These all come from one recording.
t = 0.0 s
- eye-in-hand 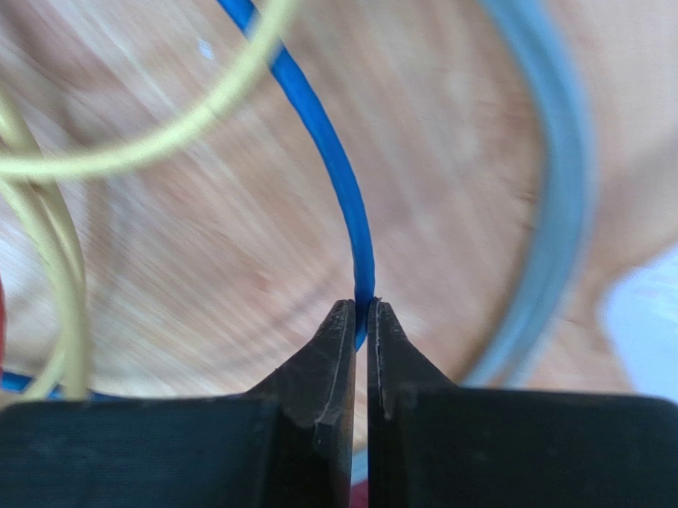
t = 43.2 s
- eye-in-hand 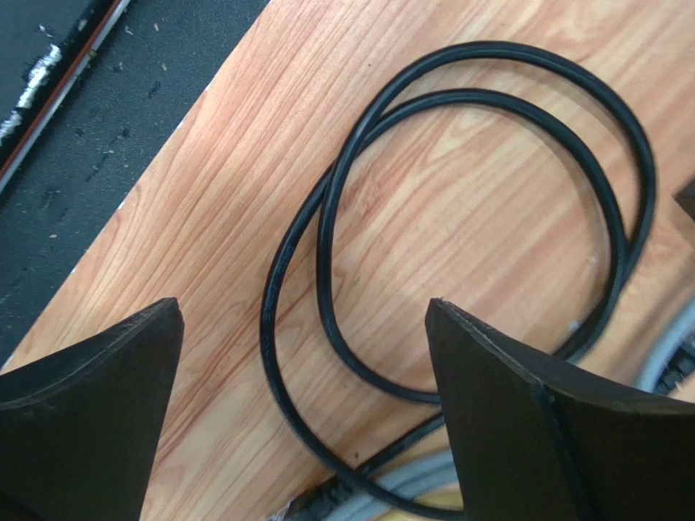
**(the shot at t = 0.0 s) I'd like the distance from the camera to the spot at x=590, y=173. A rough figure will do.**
18 cm

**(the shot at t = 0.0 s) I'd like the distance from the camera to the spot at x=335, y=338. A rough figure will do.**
11 cm

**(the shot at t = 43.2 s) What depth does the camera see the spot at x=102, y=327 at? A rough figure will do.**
16 cm

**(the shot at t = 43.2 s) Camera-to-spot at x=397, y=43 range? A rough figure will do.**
15 cm

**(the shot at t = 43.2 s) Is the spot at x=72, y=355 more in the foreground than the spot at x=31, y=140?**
Yes

